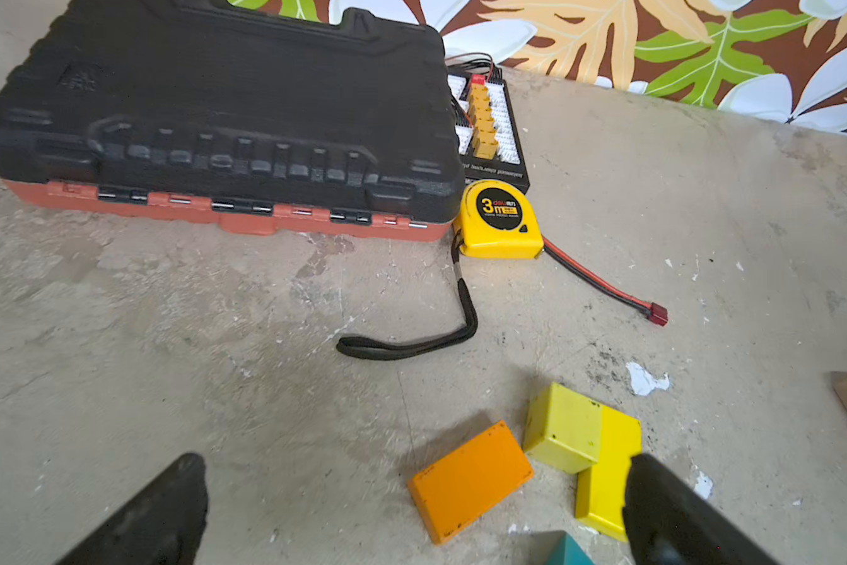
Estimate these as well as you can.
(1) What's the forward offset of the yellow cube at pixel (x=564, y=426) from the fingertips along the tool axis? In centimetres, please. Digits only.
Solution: 9.1
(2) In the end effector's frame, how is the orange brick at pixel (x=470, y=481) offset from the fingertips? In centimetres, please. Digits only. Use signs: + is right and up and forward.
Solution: [+2.8, -10.2, +7.3]
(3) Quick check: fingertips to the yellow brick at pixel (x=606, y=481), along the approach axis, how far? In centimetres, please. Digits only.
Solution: 8.1
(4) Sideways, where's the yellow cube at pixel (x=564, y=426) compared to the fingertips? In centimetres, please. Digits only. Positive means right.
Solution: +7.8
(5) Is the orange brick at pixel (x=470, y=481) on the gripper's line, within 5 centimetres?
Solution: no
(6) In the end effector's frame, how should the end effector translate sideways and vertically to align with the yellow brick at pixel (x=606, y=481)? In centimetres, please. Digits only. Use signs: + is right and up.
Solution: [+10.0, -11.5]
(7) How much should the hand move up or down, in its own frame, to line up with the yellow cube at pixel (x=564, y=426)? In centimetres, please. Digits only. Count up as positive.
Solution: -8.9
